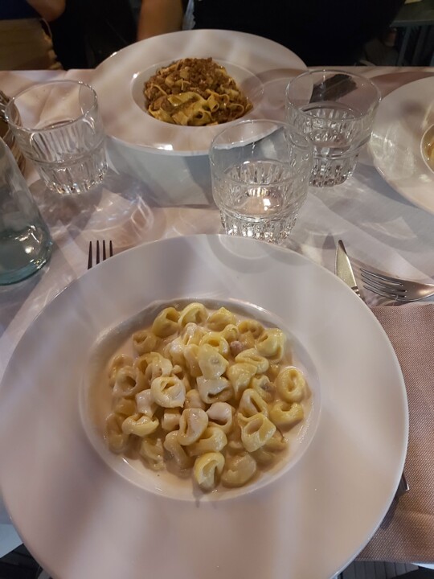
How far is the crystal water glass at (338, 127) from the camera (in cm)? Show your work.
Opposite edges: (332, 69), (332, 186)
Actual size ≈ 12.1 cm
Apparent size = 186 − 69 = 117 px
Focal length ≈ 430 px
Distance from the camera = focal length × actual size ÷ apparent size = 430 × 12.1 ÷ 117 = 44.5 cm
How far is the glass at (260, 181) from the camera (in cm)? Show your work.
Opposite edges: (268, 119), (268, 242)
Actual size ≈ 11.5 cm
Apparent size = 242 − 119 = 123 px
Distance from the camera = focal length × actual size ÷ apparent size = 430 × 11.5 ÷ 123 = 40.2 cm
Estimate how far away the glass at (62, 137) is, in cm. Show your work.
Opposite edges: (58, 80), (59, 194)
Actual size ≈ 12.2 cm
Apparent size = √((59 − 58)² + (194 − 80)²) = 114 px
Distance from the camera = focal length × actual size ÷ apparent size = 430 × 12.2 ÷ 114 = 46.0 cm
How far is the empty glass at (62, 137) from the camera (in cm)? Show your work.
Opposite edges: (59, 80), (59, 194)
Actual size ≈ 12.2 cm
Apparent size = 194 − 80 = 114 px
Distance from the camera = focal length × actual size ÷ apparent size = 430 × 12.2 ÷ 114 = 46.0 cm
